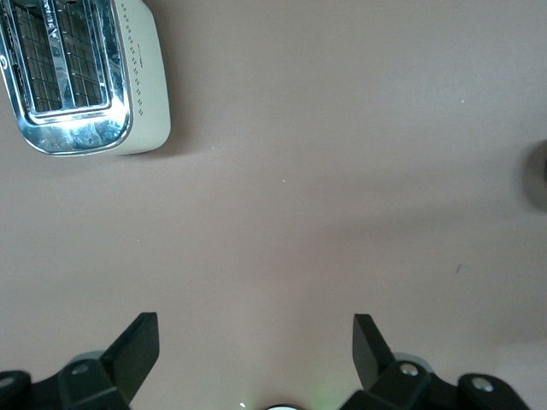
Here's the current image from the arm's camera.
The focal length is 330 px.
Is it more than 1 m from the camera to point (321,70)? no
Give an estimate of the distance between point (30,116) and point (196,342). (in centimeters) approximately 47.5 cm
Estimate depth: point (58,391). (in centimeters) approximately 9.7 cm
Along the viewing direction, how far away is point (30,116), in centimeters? approximately 41.8 cm
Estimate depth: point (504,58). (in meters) approximately 0.561 m
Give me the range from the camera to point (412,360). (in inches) approximately 25.8 in
